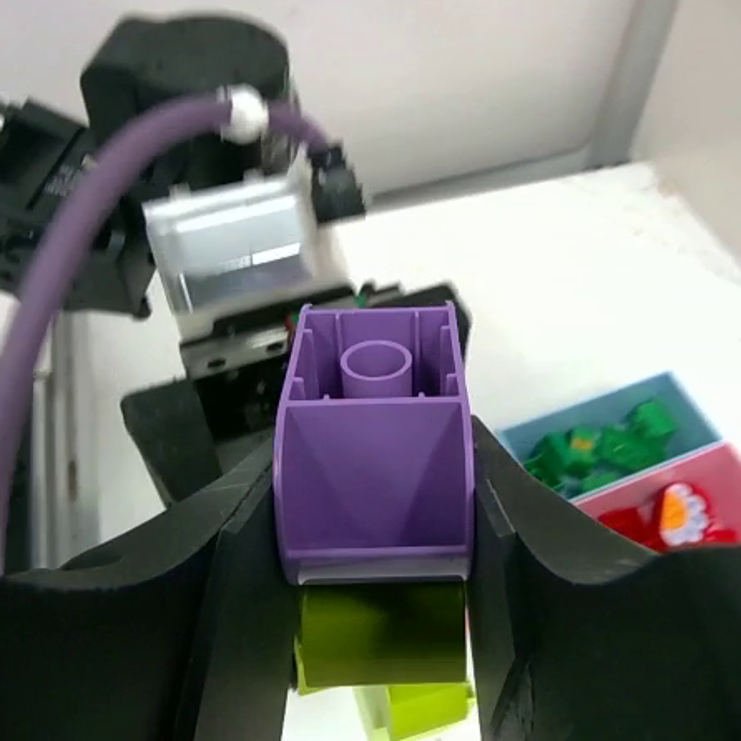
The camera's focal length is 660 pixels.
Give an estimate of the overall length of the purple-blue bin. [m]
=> 0.054 m
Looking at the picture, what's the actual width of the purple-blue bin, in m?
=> 0.032 m
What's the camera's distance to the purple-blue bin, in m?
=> 0.111 m
